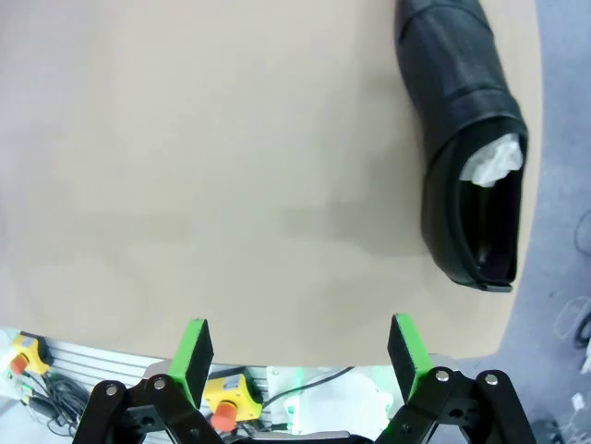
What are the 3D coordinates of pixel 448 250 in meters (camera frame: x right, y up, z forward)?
(0.109, -0.016, 0.222)

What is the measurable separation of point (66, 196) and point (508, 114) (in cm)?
40.5

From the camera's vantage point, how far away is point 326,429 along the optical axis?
424 mm

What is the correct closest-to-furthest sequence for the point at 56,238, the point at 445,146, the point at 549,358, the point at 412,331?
1. the point at 412,331
2. the point at 445,146
3. the point at 56,238
4. the point at 549,358

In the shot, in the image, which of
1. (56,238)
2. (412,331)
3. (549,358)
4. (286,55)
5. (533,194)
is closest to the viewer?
(412,331)

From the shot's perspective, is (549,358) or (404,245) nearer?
(404,245)

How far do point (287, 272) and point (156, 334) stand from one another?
0.18 meters

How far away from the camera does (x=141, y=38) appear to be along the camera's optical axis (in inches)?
9.83

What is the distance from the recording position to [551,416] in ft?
5.10

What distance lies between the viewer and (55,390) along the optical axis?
0.59m

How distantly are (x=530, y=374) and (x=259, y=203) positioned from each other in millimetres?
1972

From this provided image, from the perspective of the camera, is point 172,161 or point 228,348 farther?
point 228,348

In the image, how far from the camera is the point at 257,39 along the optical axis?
0.814ft

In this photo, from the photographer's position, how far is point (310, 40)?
246mm

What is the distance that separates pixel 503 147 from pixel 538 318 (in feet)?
5.39

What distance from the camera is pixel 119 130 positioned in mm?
279

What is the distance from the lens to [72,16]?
0.24m

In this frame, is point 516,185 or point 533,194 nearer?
point 516,185

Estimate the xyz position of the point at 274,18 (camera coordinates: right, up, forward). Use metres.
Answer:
(-0.017, 0.175, 0.241)

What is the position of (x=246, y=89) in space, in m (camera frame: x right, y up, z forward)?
(-0.042, 0.117, 0.263)

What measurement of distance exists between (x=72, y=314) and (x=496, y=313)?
0.51 m

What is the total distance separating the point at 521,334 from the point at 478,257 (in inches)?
62.01

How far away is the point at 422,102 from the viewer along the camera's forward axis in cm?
22.2
